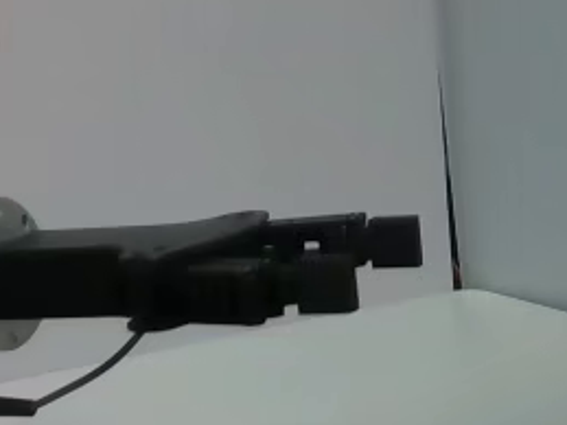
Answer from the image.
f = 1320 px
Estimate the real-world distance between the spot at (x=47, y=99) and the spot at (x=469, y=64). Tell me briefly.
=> I'd say 12.3 inches.
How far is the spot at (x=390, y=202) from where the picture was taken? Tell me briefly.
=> It's roughly 39.5 inches from the lens.
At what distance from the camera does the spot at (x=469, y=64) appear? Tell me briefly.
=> I'd say 39.1 inches.
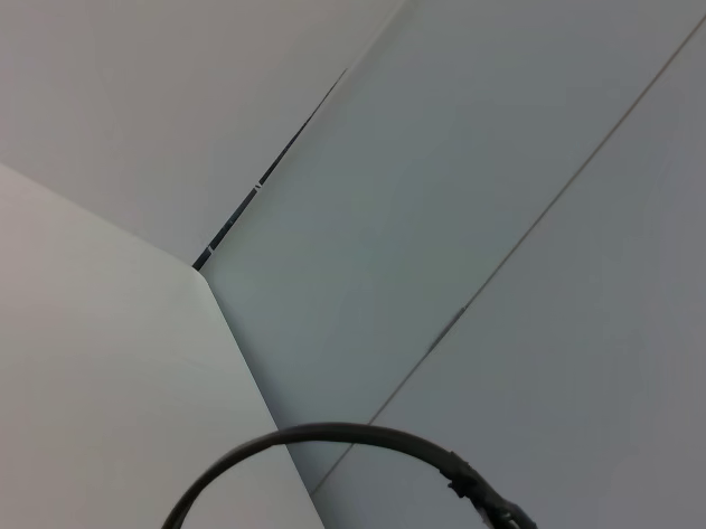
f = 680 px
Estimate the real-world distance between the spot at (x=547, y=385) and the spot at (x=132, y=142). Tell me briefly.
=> I'd say 20.7 inches.
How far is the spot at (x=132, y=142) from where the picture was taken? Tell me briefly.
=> It's roughly 30.1 inches from the lens.
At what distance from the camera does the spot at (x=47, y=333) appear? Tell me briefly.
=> I'd say 19.6 inches.
